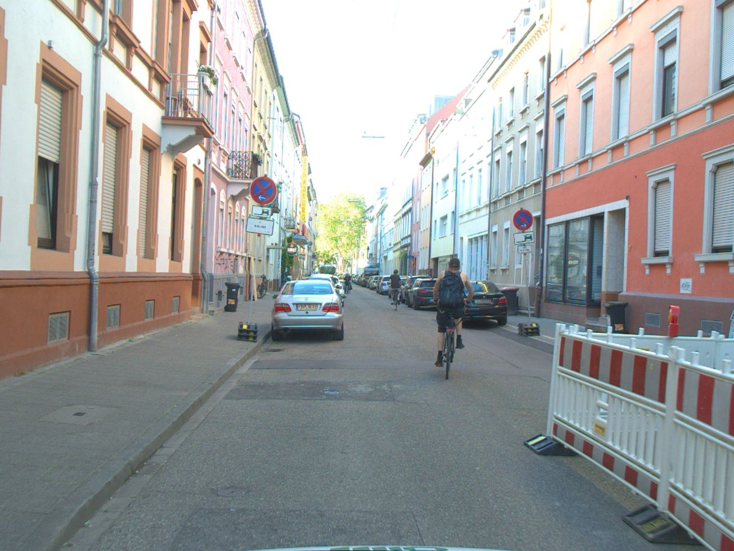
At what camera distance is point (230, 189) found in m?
26.3

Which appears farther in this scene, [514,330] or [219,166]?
[219,166]

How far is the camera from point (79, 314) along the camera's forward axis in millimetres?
10956

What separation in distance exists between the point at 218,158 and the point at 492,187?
18.2m

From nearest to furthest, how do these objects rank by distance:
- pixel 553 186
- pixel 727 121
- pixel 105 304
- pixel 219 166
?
1. pixel 105 304
2. pixel 727 121
3. pixel 219 166
4. pixel 553 186

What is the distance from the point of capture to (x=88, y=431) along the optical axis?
255 inches

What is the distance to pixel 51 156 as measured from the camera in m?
10.3

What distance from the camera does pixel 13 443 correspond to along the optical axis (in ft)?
19.0

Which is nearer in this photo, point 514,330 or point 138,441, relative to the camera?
point 138,441

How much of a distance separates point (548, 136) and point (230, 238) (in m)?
12.6

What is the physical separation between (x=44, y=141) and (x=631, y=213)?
15651mm

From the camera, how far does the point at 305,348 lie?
15567 millimetres

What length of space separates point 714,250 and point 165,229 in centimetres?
1206

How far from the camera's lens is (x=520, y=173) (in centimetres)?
3262

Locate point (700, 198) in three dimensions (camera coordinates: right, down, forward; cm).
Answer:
(742, -163, 1665)

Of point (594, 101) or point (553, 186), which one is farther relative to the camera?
point (553, 186)

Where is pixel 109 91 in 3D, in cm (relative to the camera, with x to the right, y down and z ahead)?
(-427, -292, 1219)

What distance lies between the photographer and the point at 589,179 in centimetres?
2389

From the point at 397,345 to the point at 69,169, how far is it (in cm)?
796

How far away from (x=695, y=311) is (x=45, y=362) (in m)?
13.3

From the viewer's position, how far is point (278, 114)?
48.4m

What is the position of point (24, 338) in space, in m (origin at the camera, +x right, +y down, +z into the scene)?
(-4.20, 0.74, 8.99)

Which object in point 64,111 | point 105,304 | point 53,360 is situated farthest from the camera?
point 105,304
